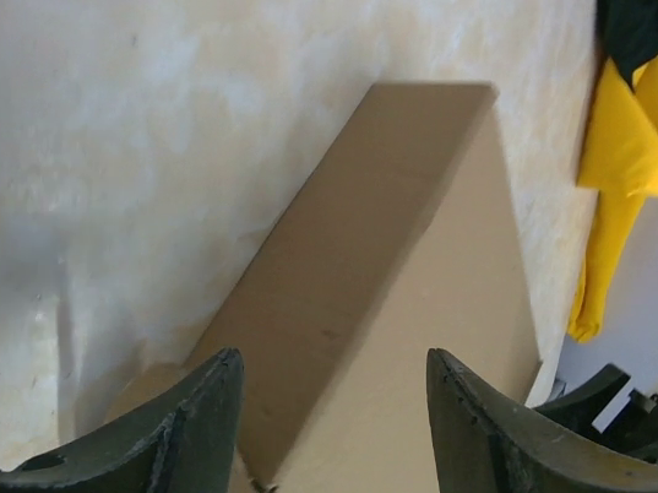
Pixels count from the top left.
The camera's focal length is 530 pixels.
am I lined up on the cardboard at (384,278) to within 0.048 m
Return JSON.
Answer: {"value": true}
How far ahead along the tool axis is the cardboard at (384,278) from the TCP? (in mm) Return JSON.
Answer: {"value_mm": 47}
